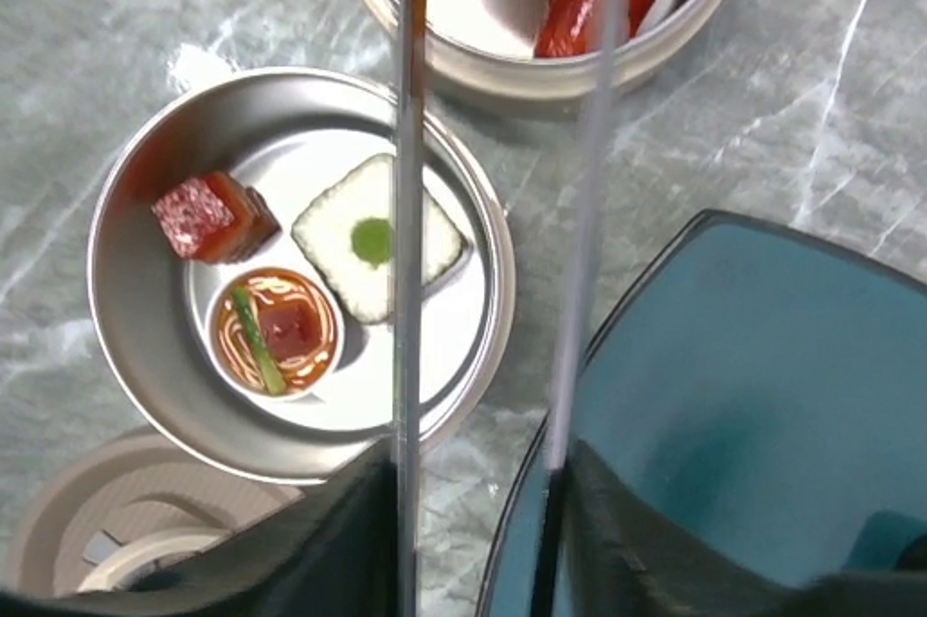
[request] How far is the teal plate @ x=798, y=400 beyond where the jaws currently end, along the gripper axis? Roughly is fine.
[reply] The remaining forward travel before the fingers are even with the teal plate is 0.06 m.
[request] How big is the sideways gap from the hand to the teal plate, and which way? Roughly is fine.
[reply] To line the gripper up with the teal plate, it needs to move 0.10 m right.
